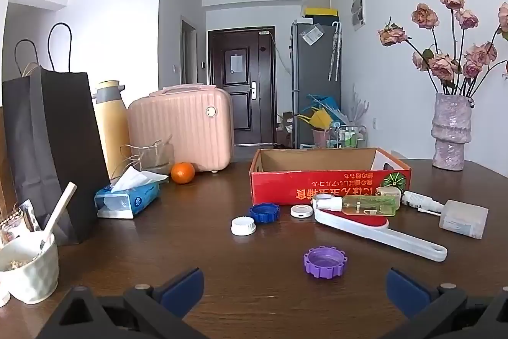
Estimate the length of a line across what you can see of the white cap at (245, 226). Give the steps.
Physical size ≈ 4.0 cm
Endpoints: (231, 226), (255, 226)
Size in the image = 255 - 231 = 24 px
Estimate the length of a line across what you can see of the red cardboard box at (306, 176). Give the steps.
Physical size ≈ 32.7 cm
Endpoints: (250, 177), (410, 175)
Size in the image = √((410 - 250)² + (177 - 175)²) = 160 px
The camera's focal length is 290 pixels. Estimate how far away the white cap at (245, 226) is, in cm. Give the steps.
Distance = focal length · physical size / size in the image = 290 · 4.0 / 24 = 48.3 cm
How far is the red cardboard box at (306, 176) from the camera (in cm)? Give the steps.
Distance = focal length · physical size / size in the image = 290 · 32.7 / 160 = 59.3 cm
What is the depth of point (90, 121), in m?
0.522
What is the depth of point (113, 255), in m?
0.392
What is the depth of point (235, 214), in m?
0.543
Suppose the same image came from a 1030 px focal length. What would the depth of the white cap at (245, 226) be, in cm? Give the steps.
Distance = focal length · physical size / size in the image = 1030 · 4.0 / 24 = 171.7 cm
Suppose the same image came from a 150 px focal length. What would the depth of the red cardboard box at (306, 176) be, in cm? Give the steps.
Distance = focal length · physical size / size in the image = 150 · 32.7 / 160 = 30.7 cm
